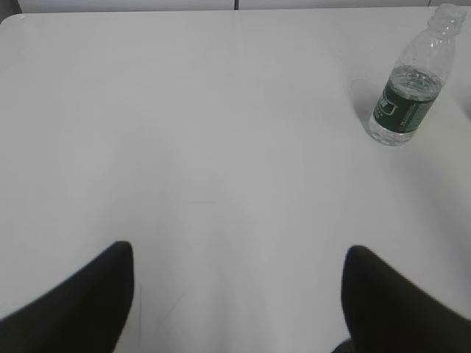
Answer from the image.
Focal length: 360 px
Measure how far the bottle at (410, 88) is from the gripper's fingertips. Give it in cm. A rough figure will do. 36 cm
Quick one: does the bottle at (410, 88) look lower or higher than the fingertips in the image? higher
